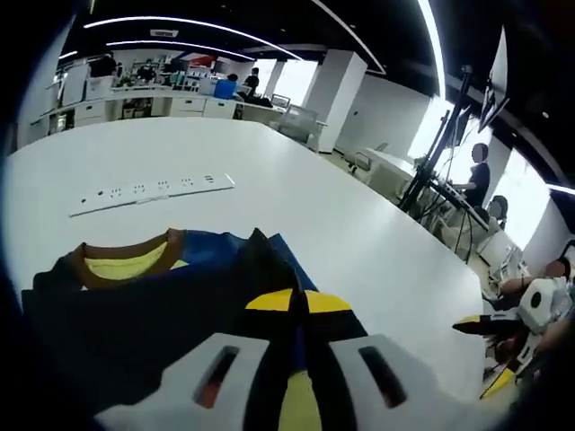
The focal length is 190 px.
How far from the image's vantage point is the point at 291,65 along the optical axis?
486.2 cm

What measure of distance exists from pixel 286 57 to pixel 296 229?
7005mm

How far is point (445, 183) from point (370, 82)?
203.46 inches

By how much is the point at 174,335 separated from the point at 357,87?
4.990 meters

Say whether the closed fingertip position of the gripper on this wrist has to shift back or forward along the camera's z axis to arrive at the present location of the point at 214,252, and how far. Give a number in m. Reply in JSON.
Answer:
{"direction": "forward", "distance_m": 0.058}

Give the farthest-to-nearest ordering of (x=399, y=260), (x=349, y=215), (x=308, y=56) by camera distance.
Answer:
(x=308, y=56)
(x=349, y=215)
(x=399, y=260)

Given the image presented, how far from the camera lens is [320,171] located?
54.2 cm

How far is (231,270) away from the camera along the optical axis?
172mm

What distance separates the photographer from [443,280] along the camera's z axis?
28.4cm

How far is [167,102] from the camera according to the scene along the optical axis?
1.532 metres

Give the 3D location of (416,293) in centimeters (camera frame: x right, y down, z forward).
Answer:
(19.0, 13.0, 23.5)

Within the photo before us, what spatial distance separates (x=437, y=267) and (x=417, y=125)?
473.7 cm

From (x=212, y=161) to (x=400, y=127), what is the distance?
4883 mm

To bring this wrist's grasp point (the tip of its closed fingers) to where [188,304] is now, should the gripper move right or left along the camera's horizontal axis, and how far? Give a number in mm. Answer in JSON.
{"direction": "left", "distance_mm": 88}

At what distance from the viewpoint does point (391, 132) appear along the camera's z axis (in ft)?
13.283

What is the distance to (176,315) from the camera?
0.114m

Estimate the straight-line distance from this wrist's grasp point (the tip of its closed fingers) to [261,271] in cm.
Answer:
6.0

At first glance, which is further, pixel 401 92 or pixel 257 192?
pixel 401 92

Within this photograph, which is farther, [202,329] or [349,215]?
[349,215]

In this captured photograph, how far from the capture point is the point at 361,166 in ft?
8.895

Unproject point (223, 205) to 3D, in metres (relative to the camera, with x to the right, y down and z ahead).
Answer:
(-0.107, -0.008, 0.264)

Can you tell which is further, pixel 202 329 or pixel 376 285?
pixel 376 285

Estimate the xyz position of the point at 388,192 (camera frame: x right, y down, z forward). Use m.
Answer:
(1.082, -0.215, 2.033)

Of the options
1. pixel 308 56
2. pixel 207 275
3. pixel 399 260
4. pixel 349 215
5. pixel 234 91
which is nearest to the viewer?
pixel 207 275

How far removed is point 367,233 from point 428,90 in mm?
5120

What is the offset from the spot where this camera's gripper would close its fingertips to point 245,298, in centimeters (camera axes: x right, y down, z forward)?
(-4.2, 2.7, 2.7)

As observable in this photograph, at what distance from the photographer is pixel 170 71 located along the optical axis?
3281mm
